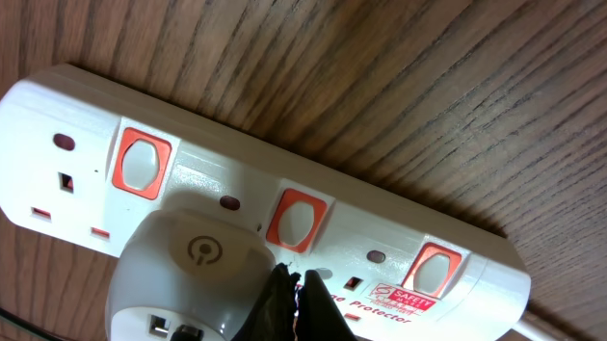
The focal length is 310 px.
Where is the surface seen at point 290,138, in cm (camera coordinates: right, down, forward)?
(-0.5, -1.2, 11.7)

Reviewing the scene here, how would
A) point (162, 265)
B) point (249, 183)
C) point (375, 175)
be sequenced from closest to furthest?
1. point (162, 265)
2. point (249, 183)
3. point (375, 175)

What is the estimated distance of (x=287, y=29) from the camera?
9.6 cm

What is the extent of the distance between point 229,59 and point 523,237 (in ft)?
0.459

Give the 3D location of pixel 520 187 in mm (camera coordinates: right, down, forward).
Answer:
(84, 7, 120)

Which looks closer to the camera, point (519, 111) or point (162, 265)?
point (162, 265)

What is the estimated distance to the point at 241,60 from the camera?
10.2 cm

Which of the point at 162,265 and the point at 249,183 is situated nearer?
the point at 162,265

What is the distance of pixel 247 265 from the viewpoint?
0.089m

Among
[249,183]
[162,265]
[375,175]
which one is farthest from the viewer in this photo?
[375,175]

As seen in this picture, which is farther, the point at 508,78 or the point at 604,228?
the point at 604,228

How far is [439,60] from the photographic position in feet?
0.316

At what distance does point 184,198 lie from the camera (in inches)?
4.09

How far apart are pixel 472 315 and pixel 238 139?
11.6cm

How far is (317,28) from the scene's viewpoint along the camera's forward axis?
3.72 inches

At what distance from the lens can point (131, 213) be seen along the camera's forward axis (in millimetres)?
111

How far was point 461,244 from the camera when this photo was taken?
11.7 cm

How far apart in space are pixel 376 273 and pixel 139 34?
0.117 meters

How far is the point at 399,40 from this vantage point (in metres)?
0.094

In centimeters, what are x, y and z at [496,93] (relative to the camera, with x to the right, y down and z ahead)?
(6.2, -2.5, 10.0)

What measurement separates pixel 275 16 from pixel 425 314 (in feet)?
0.413

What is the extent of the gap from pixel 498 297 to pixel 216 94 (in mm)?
132

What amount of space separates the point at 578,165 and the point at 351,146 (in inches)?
3.22
